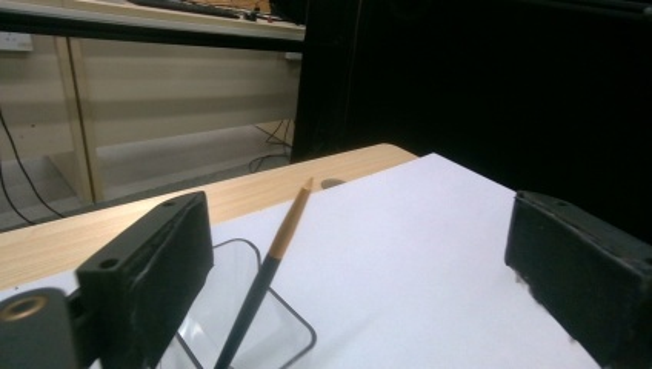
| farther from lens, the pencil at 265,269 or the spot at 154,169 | spot at 154,169 |
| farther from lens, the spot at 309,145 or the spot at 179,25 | spot at 309,145 |
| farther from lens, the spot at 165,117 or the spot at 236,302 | spot at 165,117 |
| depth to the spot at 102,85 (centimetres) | 119 |
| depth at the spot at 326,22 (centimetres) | 128 |
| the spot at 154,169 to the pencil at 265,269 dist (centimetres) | 169 |
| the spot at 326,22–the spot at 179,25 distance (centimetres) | 55 |
